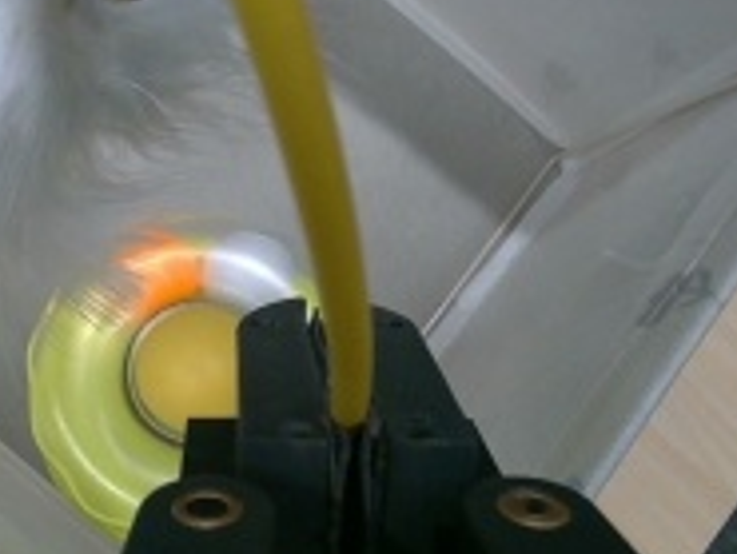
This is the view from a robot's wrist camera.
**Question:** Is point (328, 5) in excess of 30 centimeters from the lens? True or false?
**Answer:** true

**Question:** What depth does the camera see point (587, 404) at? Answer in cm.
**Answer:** Depth: 22.6 centimeters.

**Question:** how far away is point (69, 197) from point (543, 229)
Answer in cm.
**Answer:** About 21.3 centimeters, straight-line.

